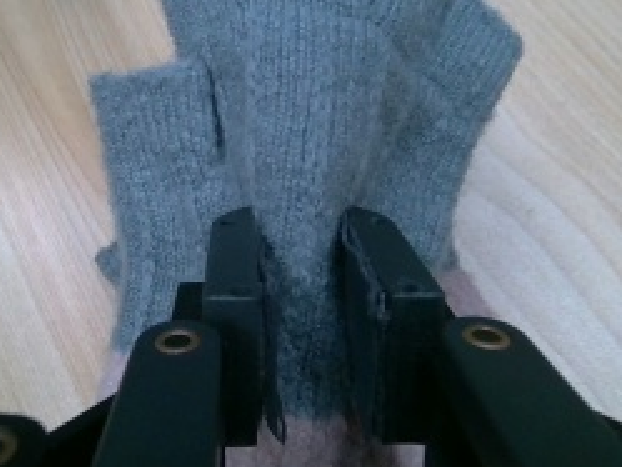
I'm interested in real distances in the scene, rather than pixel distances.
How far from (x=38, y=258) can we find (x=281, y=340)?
4.79 inches

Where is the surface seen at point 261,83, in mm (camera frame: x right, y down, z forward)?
(-9, -27, 95)

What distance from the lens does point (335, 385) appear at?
0.313ft

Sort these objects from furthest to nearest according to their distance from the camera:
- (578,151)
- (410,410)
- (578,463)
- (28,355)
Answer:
(578,151), (28,355), (410,410), (578,463)

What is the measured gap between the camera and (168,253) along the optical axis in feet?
0.376

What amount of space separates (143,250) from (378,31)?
0.212 feet

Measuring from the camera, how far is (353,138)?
0.321 feet

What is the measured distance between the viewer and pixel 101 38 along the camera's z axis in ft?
0.658

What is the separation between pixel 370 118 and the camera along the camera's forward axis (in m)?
0.100

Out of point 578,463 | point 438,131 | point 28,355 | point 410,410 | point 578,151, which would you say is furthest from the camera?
point 578,151

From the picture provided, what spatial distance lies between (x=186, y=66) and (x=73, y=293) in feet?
0.328

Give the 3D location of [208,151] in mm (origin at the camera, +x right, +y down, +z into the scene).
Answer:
(-22, -18, 116)

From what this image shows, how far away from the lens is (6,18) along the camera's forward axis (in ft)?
0.666

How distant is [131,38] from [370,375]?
0.173 meters

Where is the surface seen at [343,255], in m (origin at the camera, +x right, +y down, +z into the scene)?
(0.005, 0.004, 0.095)

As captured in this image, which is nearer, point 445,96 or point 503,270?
point 445,96

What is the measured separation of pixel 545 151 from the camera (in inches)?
7.51

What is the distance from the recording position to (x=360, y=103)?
0.097 m

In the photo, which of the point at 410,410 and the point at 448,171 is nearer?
the point at 410,410

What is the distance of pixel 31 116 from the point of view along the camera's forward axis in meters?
0.192

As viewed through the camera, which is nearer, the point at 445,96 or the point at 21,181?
the point at 445,96

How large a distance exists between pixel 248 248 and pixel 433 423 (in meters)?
0.037

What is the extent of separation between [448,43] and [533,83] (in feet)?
0.299
